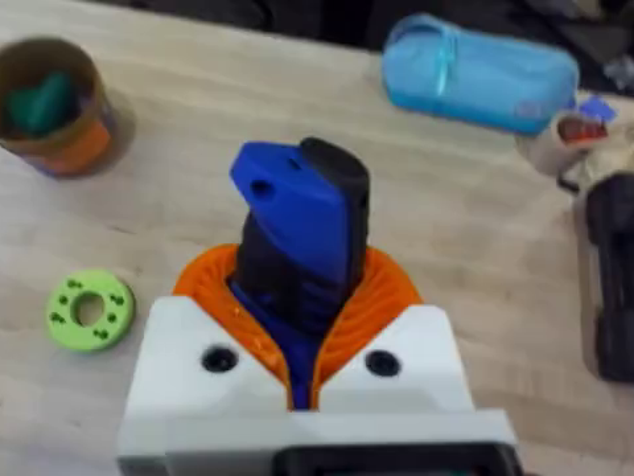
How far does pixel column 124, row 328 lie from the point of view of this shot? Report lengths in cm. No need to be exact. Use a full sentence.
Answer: Pixel column 124, row 328 is at a depth of 51 centimetres.
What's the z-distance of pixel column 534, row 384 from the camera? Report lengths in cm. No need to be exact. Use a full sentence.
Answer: From the viewpoint of this photo, pixel column 534, row 384 is 55 centimetres away.
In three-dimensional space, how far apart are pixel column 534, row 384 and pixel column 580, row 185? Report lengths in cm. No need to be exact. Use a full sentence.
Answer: Pixel column 580, row 185 lies at a distance from pixel column 534, row 384 of about 27 centimetres.
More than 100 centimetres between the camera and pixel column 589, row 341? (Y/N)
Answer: N
